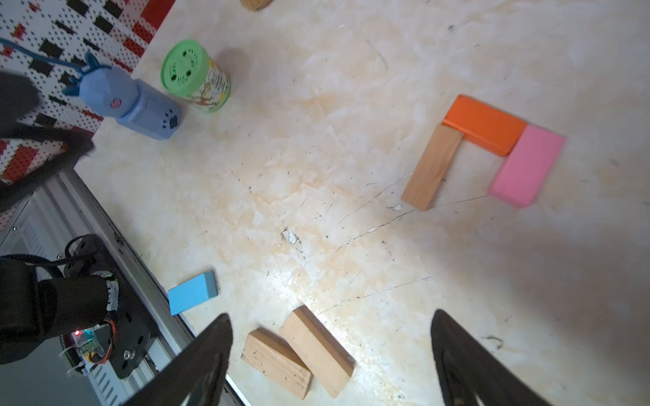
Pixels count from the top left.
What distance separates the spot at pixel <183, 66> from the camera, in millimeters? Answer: Depth: 283mm.
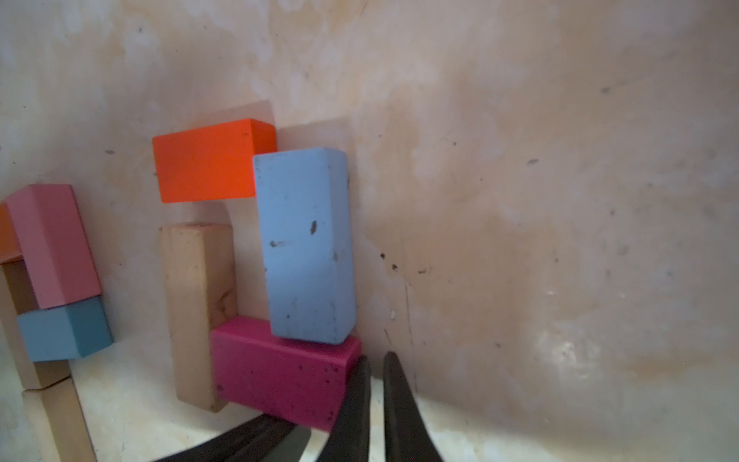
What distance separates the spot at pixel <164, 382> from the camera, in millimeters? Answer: Depth: 143mm.
